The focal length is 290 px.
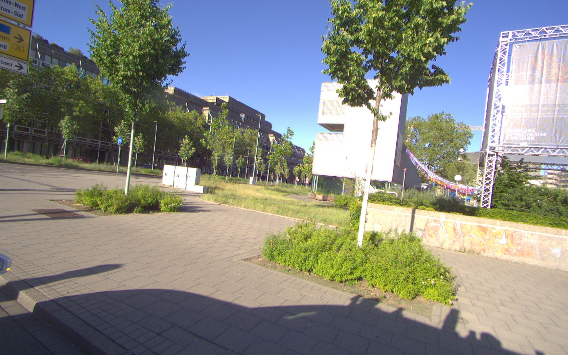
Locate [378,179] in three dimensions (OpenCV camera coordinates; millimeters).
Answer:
(10255, -603, 31964)

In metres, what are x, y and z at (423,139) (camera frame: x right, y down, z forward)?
(32.66, -10.54, 69.12)

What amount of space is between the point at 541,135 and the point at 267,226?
12.1 m

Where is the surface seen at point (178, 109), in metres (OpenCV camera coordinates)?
(-26.14, -17.89, 71.53)

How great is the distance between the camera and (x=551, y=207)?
11959 millimetres

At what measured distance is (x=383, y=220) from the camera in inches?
343

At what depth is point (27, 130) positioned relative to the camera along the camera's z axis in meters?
54.2

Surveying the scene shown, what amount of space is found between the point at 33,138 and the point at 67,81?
554 inches

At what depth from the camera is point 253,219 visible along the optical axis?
8952mm

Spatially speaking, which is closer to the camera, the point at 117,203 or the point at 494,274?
the point at 494,274

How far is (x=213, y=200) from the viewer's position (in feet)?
40.7

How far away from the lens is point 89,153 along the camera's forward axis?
70.2 metres

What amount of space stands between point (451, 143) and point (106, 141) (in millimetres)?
77444

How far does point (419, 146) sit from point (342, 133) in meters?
44.8

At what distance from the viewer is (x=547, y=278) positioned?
5.86 metres

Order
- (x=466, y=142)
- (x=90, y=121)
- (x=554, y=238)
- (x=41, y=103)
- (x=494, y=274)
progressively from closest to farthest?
1. (x=494, y=274)
2. (x=554, y=238)
3. (x=41, y=103)
4. (x=90, y=121)
5. (x=466, y=142)

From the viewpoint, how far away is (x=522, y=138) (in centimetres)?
1238

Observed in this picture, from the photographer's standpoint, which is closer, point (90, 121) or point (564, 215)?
point (564, 215)

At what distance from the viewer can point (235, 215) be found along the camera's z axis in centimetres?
942

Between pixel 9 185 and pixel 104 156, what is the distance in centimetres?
6534

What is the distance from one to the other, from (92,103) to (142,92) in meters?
53.9

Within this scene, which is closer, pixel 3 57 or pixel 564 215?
pixel 3 57

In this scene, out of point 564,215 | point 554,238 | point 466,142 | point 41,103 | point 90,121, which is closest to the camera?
point 554,238
